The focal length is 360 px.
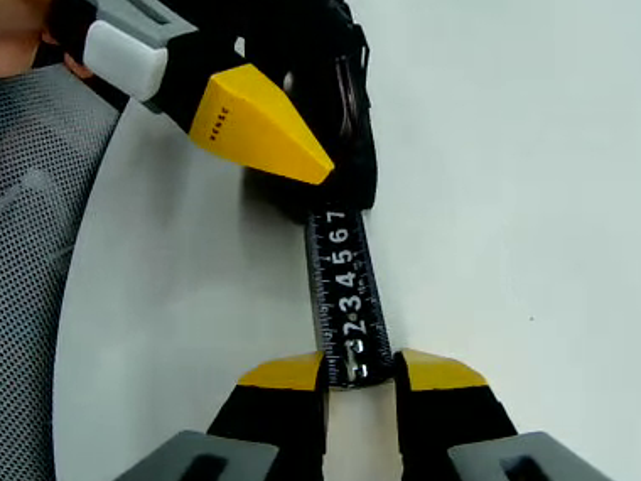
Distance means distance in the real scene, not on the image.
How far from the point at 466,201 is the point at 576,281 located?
0.210 feet

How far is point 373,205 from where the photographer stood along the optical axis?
157 mm

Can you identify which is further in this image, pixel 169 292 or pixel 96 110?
pixel 96 110

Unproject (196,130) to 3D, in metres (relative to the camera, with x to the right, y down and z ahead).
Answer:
(-0.042, -0.035, 0.111)

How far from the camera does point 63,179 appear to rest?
8.44 inches

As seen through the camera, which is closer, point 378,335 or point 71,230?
point 378,335

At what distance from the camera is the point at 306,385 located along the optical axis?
0.301ft

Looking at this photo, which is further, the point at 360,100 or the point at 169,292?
the point at 169,292

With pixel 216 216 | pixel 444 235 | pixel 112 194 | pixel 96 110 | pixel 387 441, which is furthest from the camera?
pixel 96 110

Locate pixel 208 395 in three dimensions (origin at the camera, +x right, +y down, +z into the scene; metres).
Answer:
(-0.047, 0.066, 0.136)

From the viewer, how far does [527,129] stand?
0.551 ft

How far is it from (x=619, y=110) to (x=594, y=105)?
21 millimetres

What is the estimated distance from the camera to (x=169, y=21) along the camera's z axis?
100 mm

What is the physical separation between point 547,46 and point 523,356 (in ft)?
0.744

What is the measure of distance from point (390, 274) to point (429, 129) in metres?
0.086

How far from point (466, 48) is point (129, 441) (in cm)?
30.9

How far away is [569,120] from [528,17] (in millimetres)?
134

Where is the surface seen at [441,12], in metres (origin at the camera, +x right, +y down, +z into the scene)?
(0.098, -0.187, 0.240)

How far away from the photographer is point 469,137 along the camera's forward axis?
0.172 metres

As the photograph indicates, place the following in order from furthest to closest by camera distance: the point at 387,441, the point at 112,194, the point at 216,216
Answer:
the point at 112,194 > the point at 216,216 > the point at 387,441

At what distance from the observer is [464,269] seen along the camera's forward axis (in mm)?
141

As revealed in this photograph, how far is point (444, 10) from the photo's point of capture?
24.1 centimetres

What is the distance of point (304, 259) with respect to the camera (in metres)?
0.158
